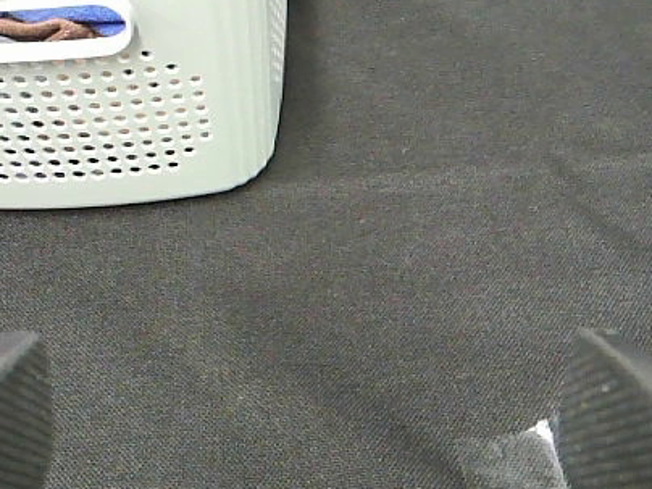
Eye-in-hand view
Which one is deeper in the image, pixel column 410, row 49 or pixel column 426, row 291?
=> Pixel column 410, row 49
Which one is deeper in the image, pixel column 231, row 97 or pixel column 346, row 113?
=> Pixel column 346, row 113
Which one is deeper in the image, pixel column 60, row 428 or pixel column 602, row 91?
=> Pixel column 602, row 91
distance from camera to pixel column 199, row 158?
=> 43.7 cm
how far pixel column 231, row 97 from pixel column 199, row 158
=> 4.6 cm
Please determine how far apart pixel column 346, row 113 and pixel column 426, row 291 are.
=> 14.2 cm
